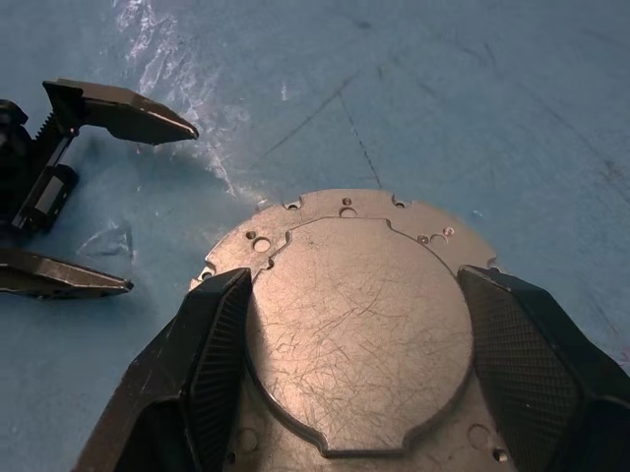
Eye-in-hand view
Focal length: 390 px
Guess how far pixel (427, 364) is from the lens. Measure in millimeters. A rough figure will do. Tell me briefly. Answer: Roughly 85 millimeters from the viewpoint.
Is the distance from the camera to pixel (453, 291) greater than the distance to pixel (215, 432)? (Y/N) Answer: Y
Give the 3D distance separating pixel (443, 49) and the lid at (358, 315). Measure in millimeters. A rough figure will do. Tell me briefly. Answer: About 189 millimeters, straight-line.
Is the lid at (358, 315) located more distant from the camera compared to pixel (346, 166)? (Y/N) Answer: N
